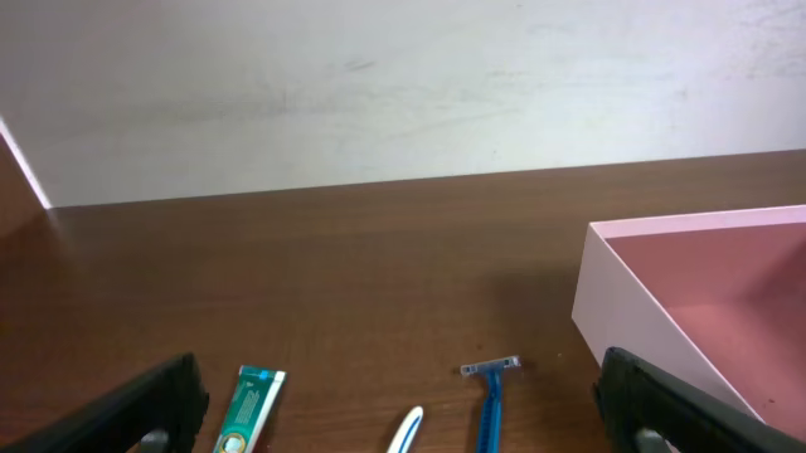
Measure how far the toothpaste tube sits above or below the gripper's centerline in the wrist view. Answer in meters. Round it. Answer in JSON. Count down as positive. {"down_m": 0.16}
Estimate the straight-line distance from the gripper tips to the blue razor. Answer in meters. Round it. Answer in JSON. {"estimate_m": 0.22}
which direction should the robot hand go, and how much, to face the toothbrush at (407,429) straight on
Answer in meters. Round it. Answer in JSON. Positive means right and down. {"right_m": 0.00, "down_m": 0.16}
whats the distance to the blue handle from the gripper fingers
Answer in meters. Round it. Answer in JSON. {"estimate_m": 0.20}
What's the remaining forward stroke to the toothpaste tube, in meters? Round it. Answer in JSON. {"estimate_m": 0.15}
